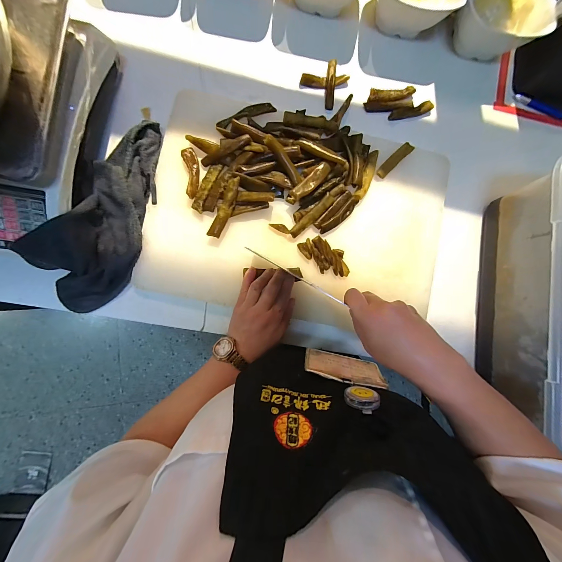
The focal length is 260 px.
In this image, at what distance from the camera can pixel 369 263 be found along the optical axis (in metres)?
0.42

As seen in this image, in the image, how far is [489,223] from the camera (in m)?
0.44

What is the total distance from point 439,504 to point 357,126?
1.661ft

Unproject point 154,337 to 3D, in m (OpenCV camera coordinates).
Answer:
(-0.607, 0.269, 1.227)

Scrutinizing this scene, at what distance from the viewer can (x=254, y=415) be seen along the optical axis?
22.4 cm

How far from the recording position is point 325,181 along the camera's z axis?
40.0 cm

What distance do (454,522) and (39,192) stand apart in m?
0.51

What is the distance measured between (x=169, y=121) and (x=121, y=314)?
31.6 cm

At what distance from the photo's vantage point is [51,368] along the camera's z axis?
3.823 feet

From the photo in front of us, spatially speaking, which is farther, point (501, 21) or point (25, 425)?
point (25, 425)

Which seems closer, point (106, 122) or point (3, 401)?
point (106, 122)

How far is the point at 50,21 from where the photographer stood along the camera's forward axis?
0.30m

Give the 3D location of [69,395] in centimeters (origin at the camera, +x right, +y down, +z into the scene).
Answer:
(-97.6, 52.7, 117.9)

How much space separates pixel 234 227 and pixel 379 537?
35.9 centimetres

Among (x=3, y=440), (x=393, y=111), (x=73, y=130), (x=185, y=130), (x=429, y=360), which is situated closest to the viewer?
(x=429, y=360)

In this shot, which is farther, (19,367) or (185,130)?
(19,367)

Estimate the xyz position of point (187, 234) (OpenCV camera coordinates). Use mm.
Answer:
(-144, -71, 393)

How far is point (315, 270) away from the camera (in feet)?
1.33

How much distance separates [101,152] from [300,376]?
45.6cm

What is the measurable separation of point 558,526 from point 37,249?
0.60 meters

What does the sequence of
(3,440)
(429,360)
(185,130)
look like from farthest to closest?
(3,440) → (185,130) → (429,360)

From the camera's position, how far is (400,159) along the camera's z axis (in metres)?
0.43

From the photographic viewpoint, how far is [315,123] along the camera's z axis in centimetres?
40.9
